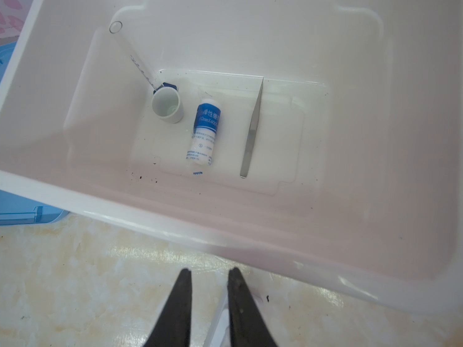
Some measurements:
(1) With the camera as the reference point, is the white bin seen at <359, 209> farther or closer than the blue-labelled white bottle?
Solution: closer
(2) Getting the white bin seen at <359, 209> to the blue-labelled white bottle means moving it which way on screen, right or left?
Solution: left
